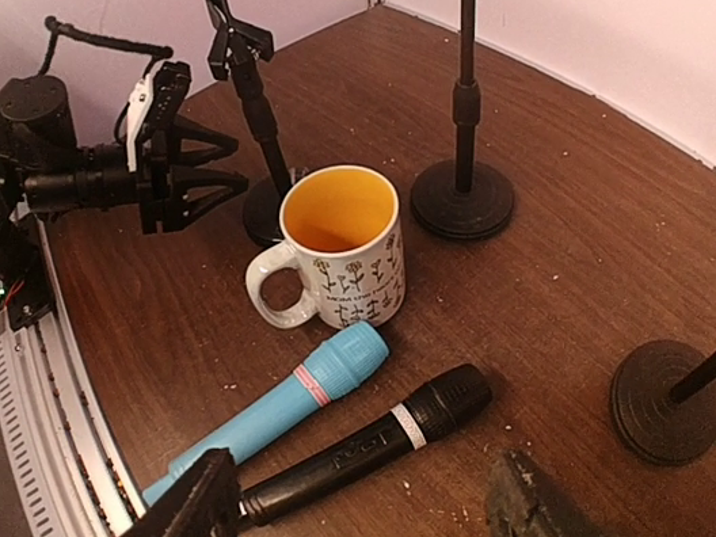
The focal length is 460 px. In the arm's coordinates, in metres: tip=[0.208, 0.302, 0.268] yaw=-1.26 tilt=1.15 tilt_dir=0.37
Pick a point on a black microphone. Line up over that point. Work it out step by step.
Black microphone: pixel (453, 398)
Where the gripper would land: (403, 535)
Error right in the picture ≈ 0.041 m
Error up in the picture ≈ 0.094 m
Picture right, in the arm's axes = (cos(yaw), sin(yaw)) = (cos(-1.26), sin(-1.26)) = (0.306, -0.952)
Picture up, in the arm's axes = (-sin(yaw), cos(yaw)) = (0.952, 0.306)
Move = error right × picture right + error up × picture up = 0.041 × (0.306, -0.952) + 0.094 × (0.952, 0.306) = (0.102, -0.010) m
New position = tip + move = (0.208, 0.302) + (0.102, -0.010) = (0.310, 0.292) m
Length of the move = √(0.102² + (-0.010)²) = 0.102 m
Lined up already (within 0.02 m)? 0.102 ≥ 0.02, so no
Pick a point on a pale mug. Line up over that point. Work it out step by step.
Pale mug: pixel (339, 212)
Where the gripper would land: (403, 535)
Error right in the picture ≈ -0.036 m
Error up in the picture ≈ 0.242 m
Picture right, in the arm's axes = (cos(yaw), sin(yaw)) = (cos(-1.26), sin(-1.26)) = (0.306, -0.952)
Picture up, in the arm's axes = (-sin(yaw), cos(yaw)) = (0.952, 0.306)
Move = error right × picture right + error up × picture up = -0.036 × (0.306, -0.952) + 0.242 × (0.952, 0.306) = (0.219, 0.108) m
New position = tip + move = (0.208, 0.302) + (0.219, 0.108) = (0.427, 0.410) m
Length of the move = √(0.219² + 0.108²) = 0.244 m
Lined up already (within 0.02 m)? 0.244 ≥ 0.02, so no
